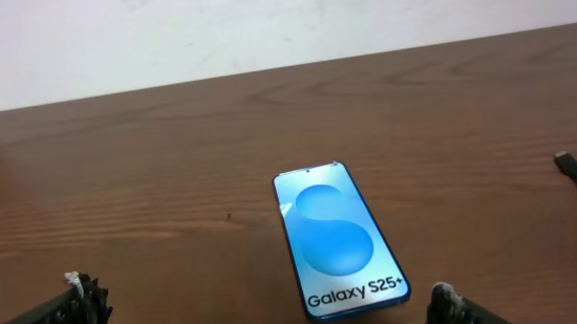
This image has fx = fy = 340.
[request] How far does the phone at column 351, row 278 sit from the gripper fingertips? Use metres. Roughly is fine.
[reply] About 0.17 m.
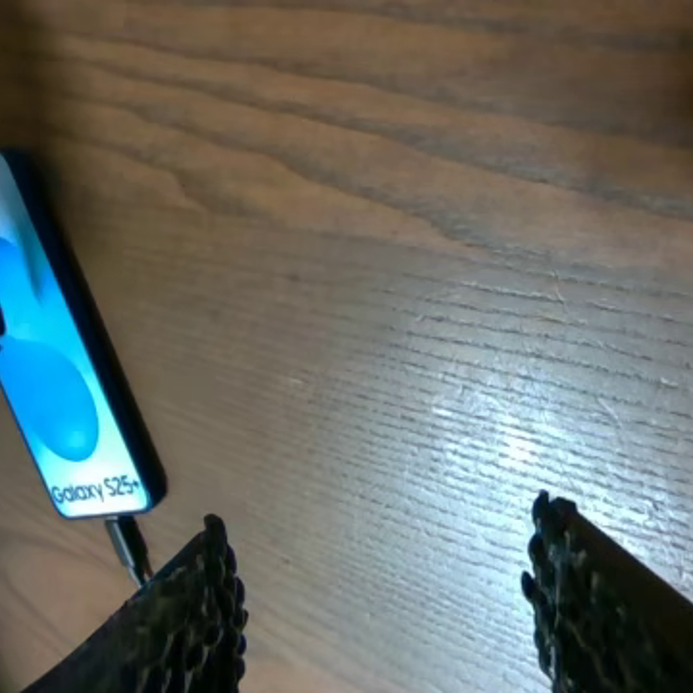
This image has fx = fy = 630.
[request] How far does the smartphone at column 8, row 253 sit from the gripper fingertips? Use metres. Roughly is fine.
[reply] About 0.23 m.
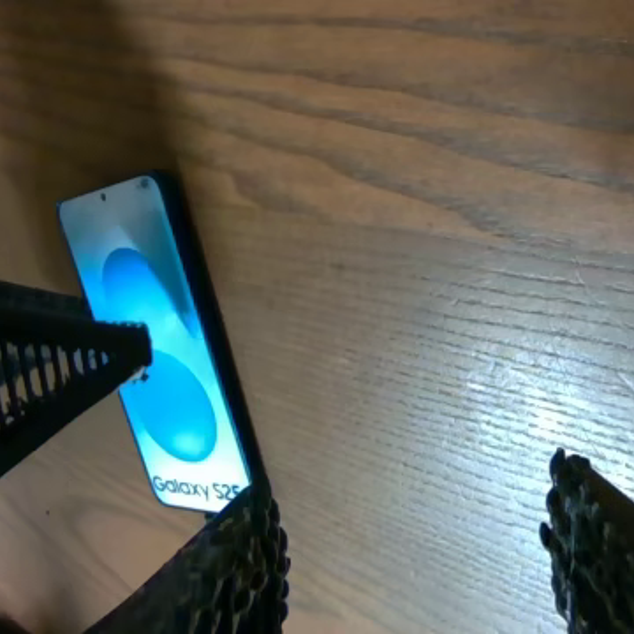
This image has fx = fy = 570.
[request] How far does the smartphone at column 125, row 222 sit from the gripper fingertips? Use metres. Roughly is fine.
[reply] About 0.20 m.
